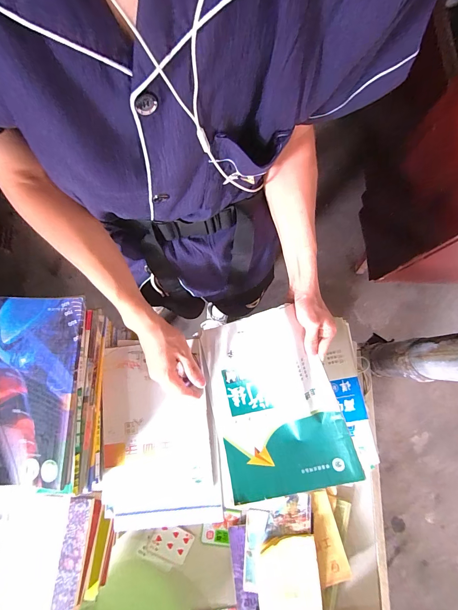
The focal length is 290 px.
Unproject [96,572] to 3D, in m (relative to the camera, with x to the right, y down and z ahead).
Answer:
(-0.237, 0.481, 0.524)

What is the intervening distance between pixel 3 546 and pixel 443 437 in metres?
1.453

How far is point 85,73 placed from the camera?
19.4cm

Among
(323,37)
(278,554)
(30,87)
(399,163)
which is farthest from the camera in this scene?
(399,163)

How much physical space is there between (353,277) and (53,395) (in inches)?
52.71

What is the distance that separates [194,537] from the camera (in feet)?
2.077

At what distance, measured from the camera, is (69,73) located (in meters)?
0.192

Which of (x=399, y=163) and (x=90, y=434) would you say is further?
(x=399, y=163)

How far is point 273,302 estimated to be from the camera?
4.306 ft

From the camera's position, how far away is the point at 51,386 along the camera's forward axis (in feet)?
1.519

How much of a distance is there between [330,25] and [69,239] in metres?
0.333

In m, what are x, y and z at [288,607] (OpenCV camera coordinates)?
(0.119, 0.609, 0.587)

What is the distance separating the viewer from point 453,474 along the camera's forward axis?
116.7 cm

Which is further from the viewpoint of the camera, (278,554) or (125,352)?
(278,554)

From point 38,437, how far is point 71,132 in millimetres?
441

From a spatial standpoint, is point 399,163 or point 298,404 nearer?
point 298,404

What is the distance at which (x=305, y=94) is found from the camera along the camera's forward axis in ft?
0.786

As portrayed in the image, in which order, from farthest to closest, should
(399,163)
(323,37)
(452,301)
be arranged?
(452,301)
(399,163)
(323,37)

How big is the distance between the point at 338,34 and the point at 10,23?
208 mm

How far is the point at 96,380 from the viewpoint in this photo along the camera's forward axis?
49.9 cm

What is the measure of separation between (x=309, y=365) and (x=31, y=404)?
1.477 ft

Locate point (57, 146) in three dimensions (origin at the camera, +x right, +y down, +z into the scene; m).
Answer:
(-0.133, -0.124, 0.227)

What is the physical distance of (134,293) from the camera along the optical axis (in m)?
0.412
